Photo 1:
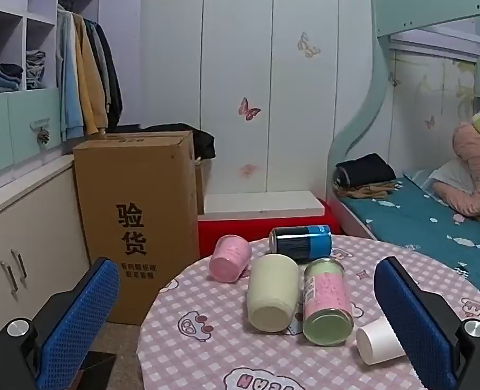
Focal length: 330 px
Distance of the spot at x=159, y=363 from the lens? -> 0.38 m.
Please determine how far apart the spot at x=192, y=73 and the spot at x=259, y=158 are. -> 0.62 m.
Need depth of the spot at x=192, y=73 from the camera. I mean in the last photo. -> 1.72 m.
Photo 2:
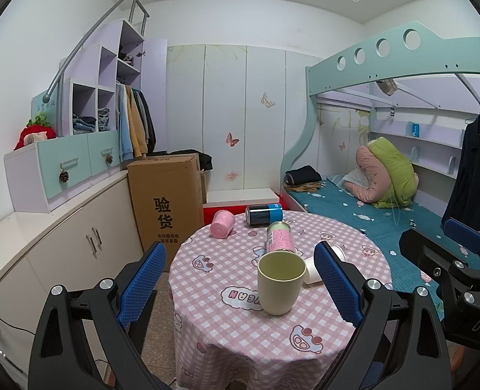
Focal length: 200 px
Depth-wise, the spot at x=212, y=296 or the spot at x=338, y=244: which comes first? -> The spot at x=212, y=296.
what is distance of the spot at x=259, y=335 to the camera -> 0.27 m.
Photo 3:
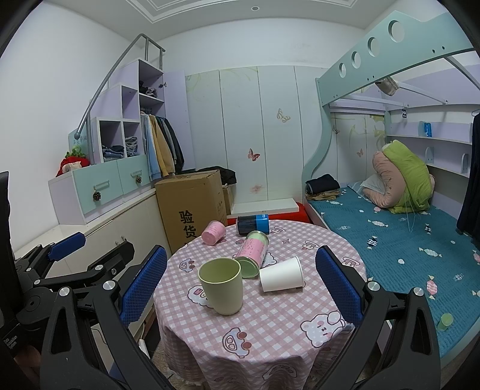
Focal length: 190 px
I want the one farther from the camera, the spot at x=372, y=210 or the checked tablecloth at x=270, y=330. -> The spot at x=372, y=210.
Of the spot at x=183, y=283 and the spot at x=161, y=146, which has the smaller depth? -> The spot at x=183, y=283.
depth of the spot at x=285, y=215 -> 1.63 m.
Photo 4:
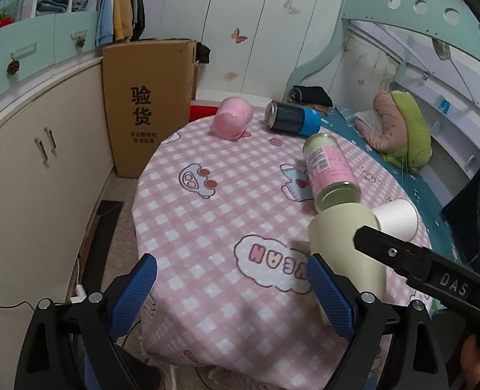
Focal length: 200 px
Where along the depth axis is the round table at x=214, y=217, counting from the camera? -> 0.23 m.
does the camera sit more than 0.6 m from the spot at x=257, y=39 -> Yep.
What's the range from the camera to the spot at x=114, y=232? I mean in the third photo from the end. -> 0.93 m.
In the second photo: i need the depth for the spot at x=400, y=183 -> 1.23 m.
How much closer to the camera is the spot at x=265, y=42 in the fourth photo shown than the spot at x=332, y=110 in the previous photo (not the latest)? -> 0.36 m.
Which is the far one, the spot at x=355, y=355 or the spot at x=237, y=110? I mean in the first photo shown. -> The spot at x=237, y=110.
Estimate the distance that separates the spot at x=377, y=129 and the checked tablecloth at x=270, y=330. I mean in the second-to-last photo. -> 2.29 m.
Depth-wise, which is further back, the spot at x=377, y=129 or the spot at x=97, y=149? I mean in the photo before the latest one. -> The spot at x=377, y=129.
